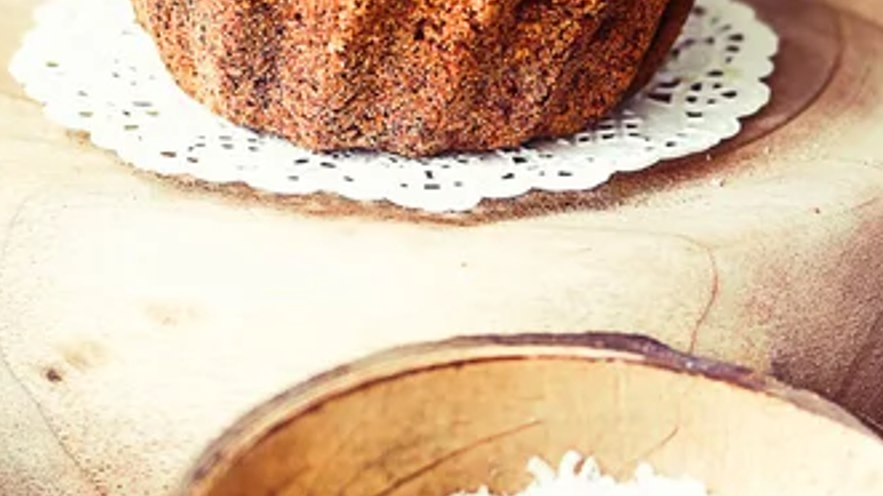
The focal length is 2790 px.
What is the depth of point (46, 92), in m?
0.434
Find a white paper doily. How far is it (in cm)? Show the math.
Location: (214, 150)
Opposite edges: (22, 86), (758, 108)
Apparent size = √((758 − 22)² + (108 − 86)²) = 736 px
Physical size ≈ 11.4 cm
Depth = focal length × physical size ÷ apparent size = 2790 × 11.4 ÷ 736 = 43.2 cm
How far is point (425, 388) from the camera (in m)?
0.344
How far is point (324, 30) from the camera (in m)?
0.406
